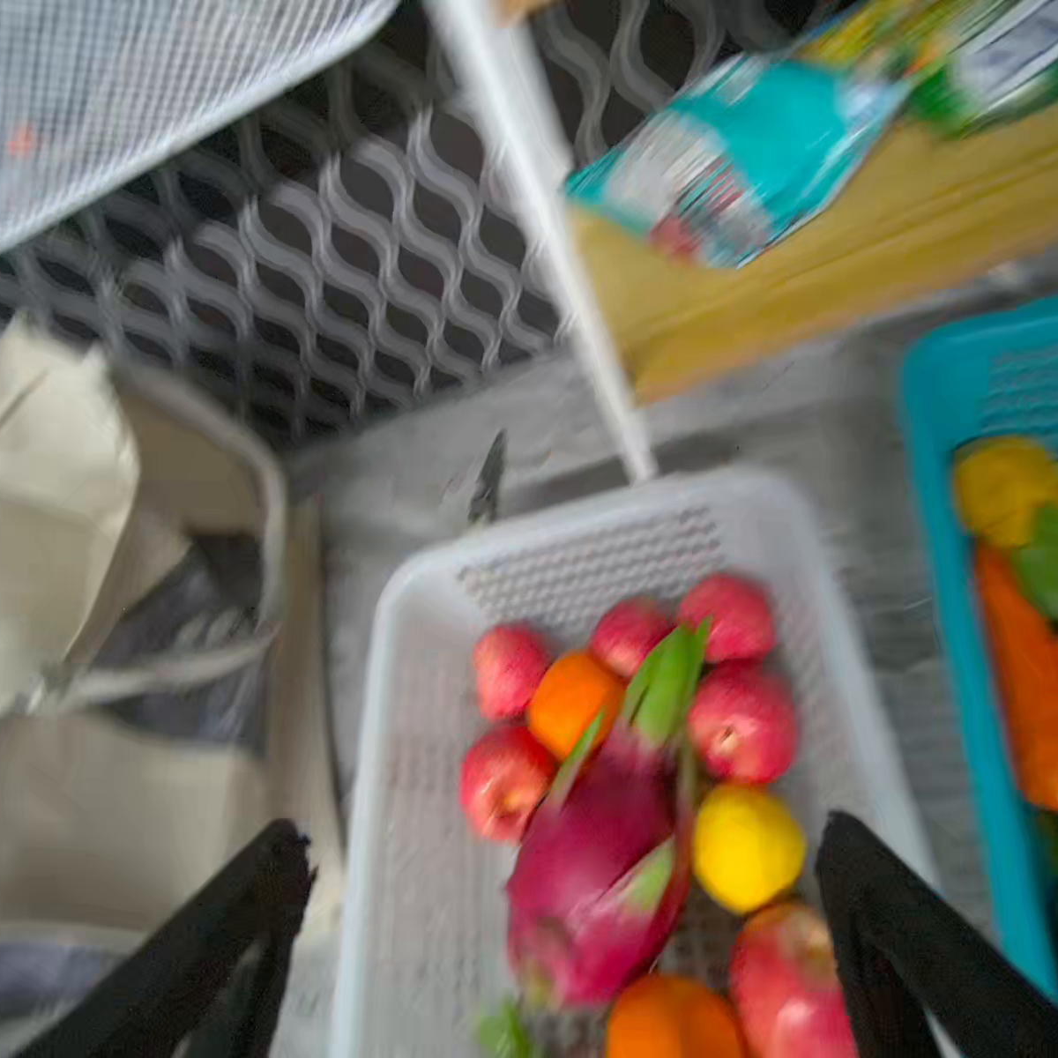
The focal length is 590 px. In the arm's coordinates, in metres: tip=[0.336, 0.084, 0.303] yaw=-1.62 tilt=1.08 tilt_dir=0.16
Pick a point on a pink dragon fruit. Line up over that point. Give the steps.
Pink dragon fruit: pixel (598, 870)
Going straight down, the gripper lands at: (746, 897)
Offset right in the picture ≈ -0.061 m
Offset up in the picture ≈ 0.011 m
Picture right, in the arm's axes = (cos(yaw), sin(yaw)) = (cos(-1.62), sin(-1.62)) = (-0.049, -0.999)
Picture up, in the arm's axes = (-sin(yaw), cos(yaw)) = (0.999, -0.049)
Move = offset right × picture right + offset up × picture up = -0.061 × (-0.049, -0.999) + 0.011 × (0.999, -0.049) = (0.014, 0.060) m
New position = tip + move = (0.336, 0.084) + (0.014, 0.060) = (0.350, 0.144) m
Distance to move = √(0.014² + 0.060²) = 0.062 m
Lined up before moving (within 0.02 m)? 0.062 ≥ 0.02, so no
